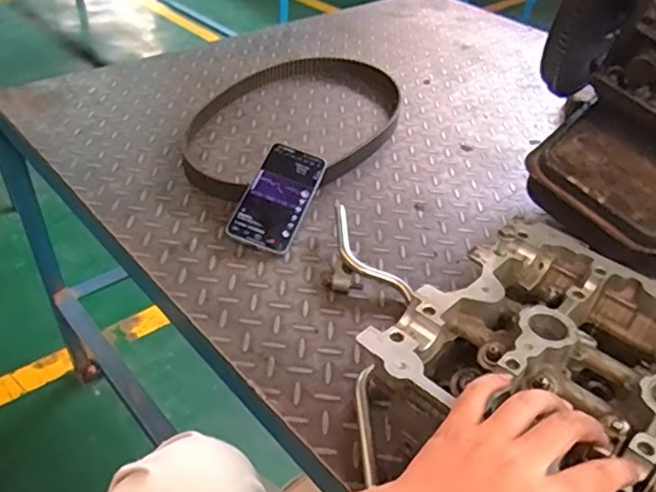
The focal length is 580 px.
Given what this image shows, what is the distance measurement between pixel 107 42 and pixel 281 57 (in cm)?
185.2

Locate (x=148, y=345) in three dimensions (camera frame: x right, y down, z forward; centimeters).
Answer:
(-41.9, 23.2, 136.4)

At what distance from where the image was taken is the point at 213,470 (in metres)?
0.41

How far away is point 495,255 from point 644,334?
0.14 metres

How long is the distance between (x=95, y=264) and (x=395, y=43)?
102.0cm

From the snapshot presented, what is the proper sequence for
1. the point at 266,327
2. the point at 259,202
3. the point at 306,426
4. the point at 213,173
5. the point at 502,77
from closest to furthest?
1. the point at 306,426
2. the point at 266,327
3. the point at 259,202
4. the point at 213,173
5. the point at 502,77

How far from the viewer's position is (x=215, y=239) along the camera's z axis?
675 mm

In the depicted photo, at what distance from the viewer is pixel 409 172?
0.81 meters

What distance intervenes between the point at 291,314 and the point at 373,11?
0.83 metres

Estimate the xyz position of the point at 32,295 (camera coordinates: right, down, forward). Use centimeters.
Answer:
(-70.7, 11.9, 139.6)

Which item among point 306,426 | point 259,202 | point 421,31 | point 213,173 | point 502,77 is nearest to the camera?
point 306,426

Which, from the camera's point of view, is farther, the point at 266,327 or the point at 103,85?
the point at 103,85

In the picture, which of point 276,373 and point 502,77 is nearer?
point 276,373

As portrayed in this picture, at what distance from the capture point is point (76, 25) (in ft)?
7.97

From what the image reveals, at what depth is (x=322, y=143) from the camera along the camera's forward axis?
83.8 cm

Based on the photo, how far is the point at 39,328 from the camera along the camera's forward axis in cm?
132.0

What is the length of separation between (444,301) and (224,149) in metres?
0.46

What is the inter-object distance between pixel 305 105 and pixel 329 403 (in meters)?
0.53

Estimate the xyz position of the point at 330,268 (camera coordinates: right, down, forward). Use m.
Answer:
(0.003, 0.025, 0.648)

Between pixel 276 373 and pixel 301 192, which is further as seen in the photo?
pixel 301 192

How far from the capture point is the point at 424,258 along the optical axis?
683mm

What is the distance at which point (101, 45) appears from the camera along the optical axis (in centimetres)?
254.6

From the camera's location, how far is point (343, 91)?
0.95m
